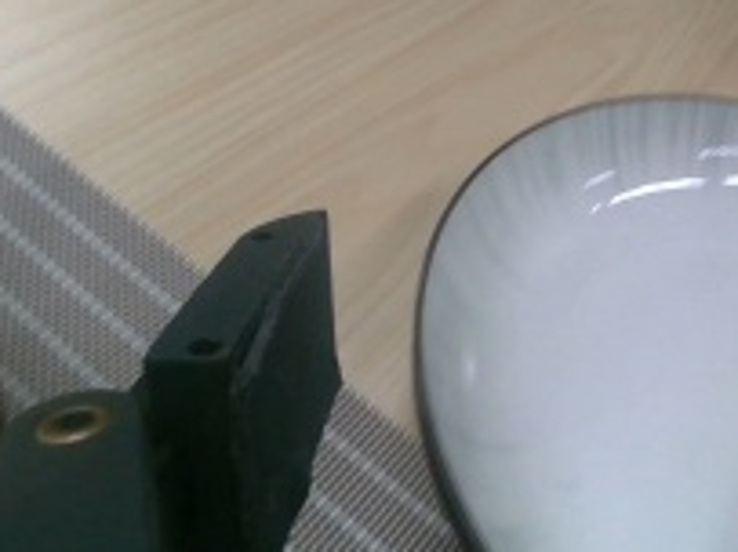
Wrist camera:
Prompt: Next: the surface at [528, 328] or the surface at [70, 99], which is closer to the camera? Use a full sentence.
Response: In this photo, of the surface at [528, 328] and the surface at [70, 99], the one closer to the camera is the surface at [528, 328].

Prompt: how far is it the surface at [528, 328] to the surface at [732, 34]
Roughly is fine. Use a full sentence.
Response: The vector from the surface at [528, 328] to the surface at [732, 34] has a length of 8 inches.

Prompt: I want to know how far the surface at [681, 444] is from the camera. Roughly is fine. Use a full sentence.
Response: Measured from the camera, the surface at [681, 444] is 7 inches away.

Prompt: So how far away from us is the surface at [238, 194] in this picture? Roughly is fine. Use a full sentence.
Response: From the viewpoint of this photo, the surface at [238, 194] is 9 inches away.

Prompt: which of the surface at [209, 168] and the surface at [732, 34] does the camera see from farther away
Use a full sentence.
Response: Checking the surface at [209, 168] against the surface at [732, 34], the farther from the camera turns out to be the surface at [732, 34].

